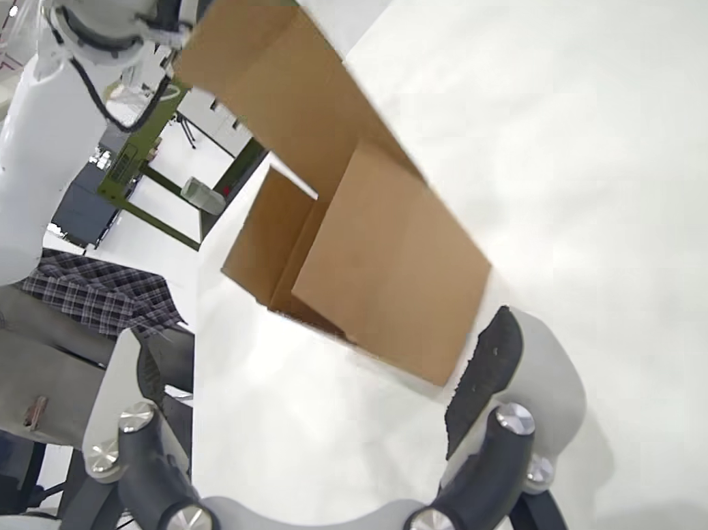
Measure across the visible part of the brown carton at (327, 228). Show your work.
True size ≈ 18.7 cm
Edges: (191, 40), (440, 384)
Apparent size = √((440 − 191)² + (384 − 40)²) = 425 px
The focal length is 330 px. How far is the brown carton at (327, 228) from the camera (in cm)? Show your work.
Distance from the camera = focal length × true size / apparent size = 330 × 18.7 / 425 = 14.5 cm
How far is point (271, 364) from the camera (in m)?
0.316
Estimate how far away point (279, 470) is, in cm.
25.5
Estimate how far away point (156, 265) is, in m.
3.503
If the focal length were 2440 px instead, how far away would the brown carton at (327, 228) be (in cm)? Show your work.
Distance from the camera = focal length × true size / apparent size = 2440 × 18.7 / 425 = 107.4 cm
